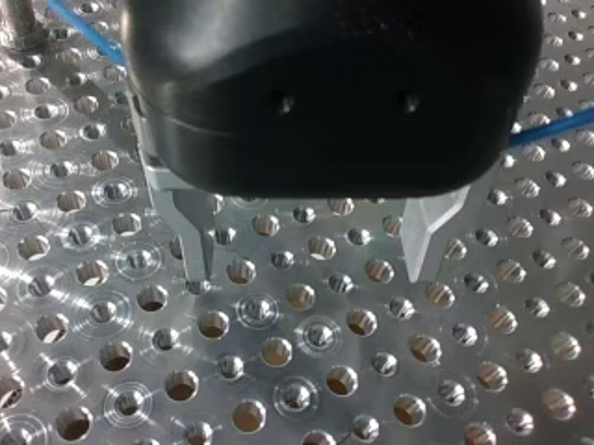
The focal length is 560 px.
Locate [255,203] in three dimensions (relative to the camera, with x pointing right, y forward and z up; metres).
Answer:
(-0.014, 0.192, 0.007)

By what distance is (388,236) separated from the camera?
19.2 centimetres

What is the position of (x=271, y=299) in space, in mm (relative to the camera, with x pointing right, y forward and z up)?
(-8, 172, -24)

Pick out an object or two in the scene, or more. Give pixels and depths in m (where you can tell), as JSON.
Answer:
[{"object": "upright post", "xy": [23, 23], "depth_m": 0.211}, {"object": "blue cable", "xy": [585, 115]}]

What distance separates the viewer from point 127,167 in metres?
0.193

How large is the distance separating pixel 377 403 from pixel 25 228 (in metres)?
0.119

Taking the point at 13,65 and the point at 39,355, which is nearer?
the point at 39,355

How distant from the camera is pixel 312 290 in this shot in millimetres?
176

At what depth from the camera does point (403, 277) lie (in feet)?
0.602

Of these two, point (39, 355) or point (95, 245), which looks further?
point (95, 245)

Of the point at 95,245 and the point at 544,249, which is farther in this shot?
the point at 544,249

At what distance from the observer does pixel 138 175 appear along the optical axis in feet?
0.629

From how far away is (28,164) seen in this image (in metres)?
0.187

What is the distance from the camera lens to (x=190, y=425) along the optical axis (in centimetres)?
14.6

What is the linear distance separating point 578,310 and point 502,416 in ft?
0.160

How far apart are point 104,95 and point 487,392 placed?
0.546 feet

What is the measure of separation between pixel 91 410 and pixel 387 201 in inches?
4.61

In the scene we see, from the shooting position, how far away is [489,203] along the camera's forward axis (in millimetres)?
207
